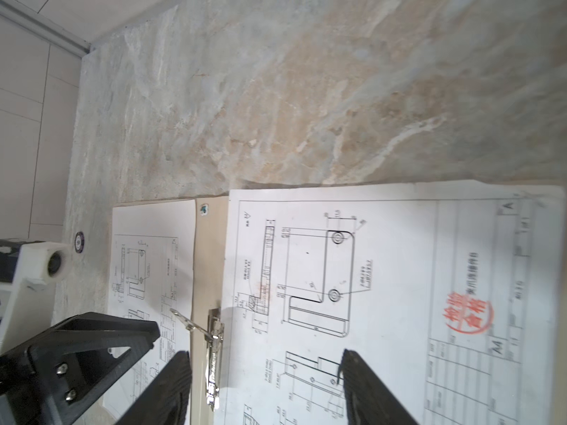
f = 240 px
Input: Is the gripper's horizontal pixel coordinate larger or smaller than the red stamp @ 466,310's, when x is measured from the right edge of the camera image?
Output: larger
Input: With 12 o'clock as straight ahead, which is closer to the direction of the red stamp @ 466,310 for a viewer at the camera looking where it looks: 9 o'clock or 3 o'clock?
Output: 3 o'clock
